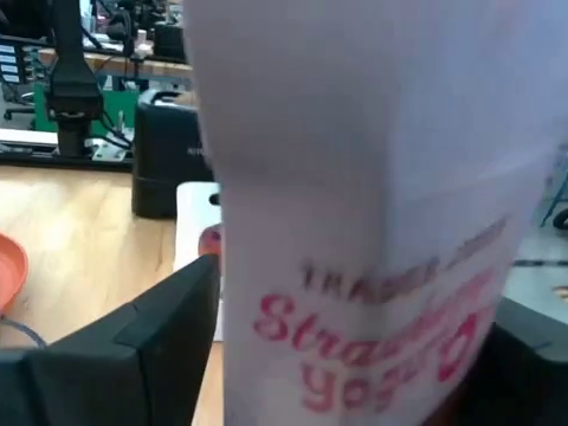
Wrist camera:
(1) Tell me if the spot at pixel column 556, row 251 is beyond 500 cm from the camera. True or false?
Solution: false
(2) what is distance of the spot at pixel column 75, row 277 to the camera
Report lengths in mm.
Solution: 416
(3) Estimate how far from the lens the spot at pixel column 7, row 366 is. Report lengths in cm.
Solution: 3.3
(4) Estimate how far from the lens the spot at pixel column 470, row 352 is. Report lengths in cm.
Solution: 6.7
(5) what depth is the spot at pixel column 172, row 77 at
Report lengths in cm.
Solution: 170.7
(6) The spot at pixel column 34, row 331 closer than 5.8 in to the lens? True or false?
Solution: false
